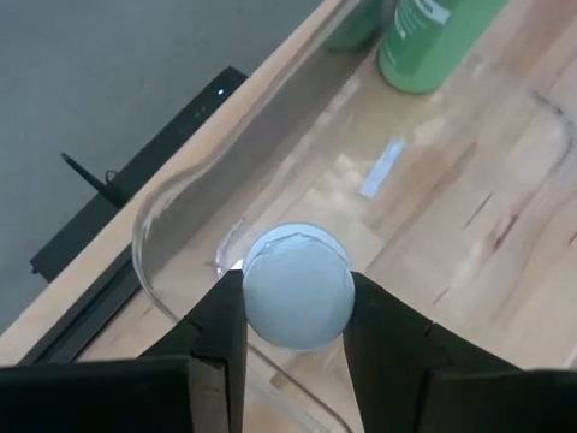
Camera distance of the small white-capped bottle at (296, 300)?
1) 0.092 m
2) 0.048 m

1

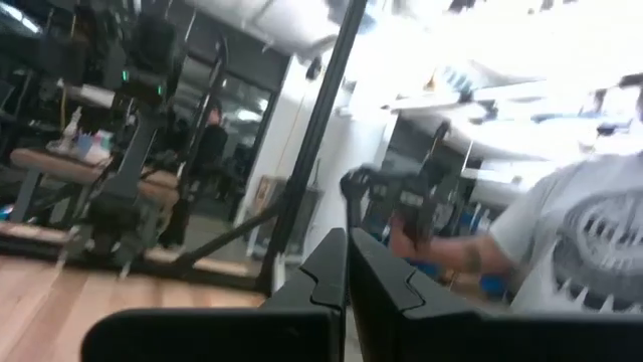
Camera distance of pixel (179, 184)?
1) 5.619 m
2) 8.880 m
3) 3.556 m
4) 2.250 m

4

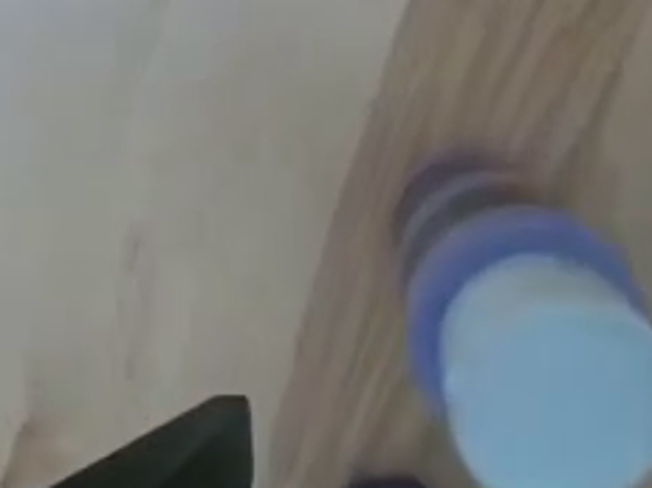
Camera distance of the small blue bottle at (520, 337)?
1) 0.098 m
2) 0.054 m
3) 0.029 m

1

